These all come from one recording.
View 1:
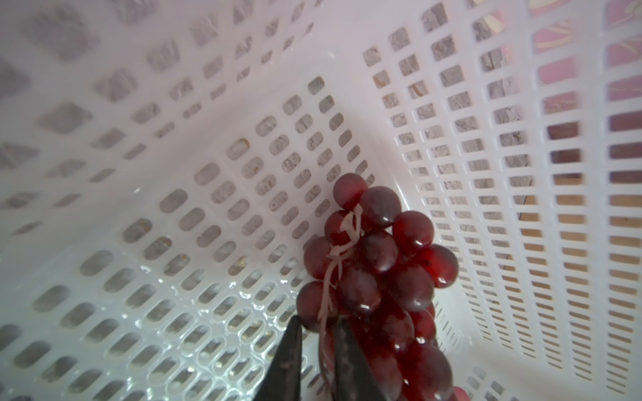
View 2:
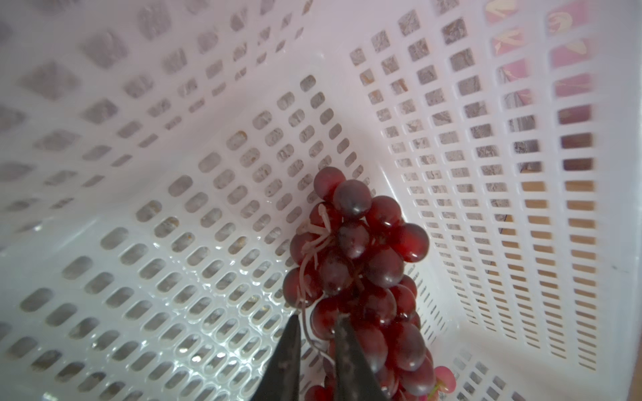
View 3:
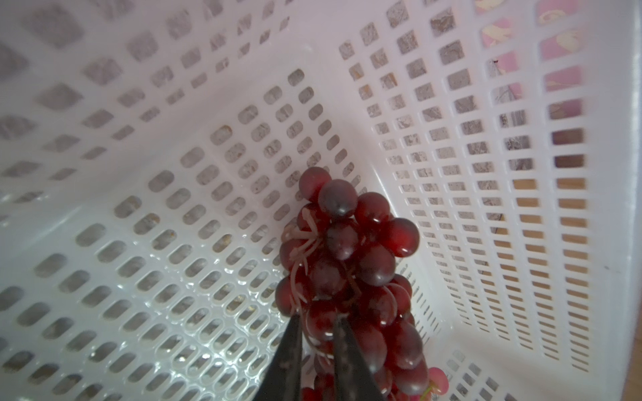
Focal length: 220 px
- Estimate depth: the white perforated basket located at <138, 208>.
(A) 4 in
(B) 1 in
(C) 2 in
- (A)
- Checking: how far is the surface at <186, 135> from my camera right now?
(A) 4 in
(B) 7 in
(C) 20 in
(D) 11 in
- (A)
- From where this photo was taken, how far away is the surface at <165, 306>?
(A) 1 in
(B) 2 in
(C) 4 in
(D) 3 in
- (C)
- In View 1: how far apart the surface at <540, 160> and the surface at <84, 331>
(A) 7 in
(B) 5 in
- (A)
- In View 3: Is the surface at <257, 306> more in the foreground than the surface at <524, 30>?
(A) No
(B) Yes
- (A)
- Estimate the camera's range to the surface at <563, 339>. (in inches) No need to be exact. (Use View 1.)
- 6 in
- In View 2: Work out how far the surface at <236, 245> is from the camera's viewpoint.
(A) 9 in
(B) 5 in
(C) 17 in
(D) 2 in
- (B)
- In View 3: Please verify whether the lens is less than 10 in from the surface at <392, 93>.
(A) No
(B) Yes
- (B)
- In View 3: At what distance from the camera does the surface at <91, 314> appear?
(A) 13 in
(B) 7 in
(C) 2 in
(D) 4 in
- (D)
